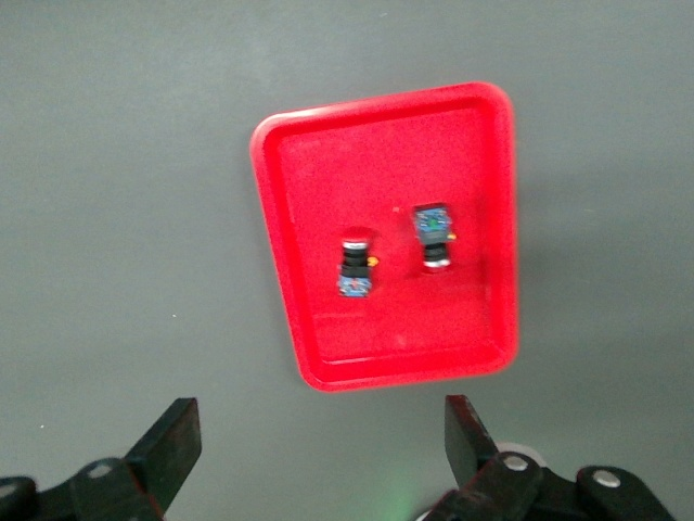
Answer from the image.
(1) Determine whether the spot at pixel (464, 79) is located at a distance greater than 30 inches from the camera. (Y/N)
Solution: N
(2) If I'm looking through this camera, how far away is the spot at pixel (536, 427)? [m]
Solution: That's 0.571 metres.
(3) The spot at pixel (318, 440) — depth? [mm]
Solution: 585 millimetres from the camera.
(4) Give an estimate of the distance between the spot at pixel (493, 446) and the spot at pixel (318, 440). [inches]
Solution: About 20.2 inches apart.
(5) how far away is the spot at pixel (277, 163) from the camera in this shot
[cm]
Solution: I'd estimate 44.9 centimetres.
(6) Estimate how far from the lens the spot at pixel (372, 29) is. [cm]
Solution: I'd say 41.3 centimetres.
